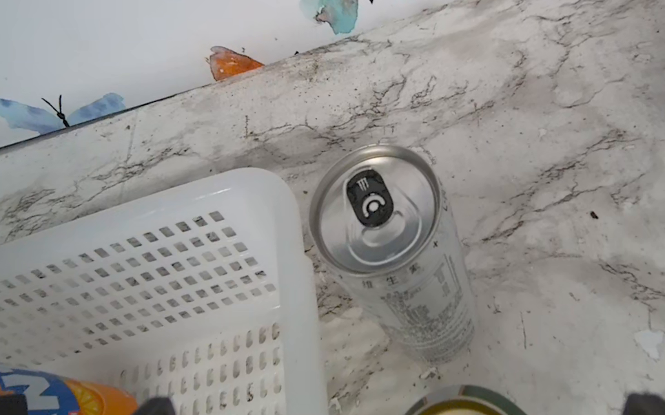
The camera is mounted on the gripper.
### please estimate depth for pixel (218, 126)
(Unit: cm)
44.8 cm

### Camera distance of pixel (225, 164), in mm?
423 mm

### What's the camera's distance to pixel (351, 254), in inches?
7.0 in

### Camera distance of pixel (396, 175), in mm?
185 mm

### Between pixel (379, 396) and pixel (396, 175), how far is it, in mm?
159 mm

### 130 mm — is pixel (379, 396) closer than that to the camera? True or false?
false

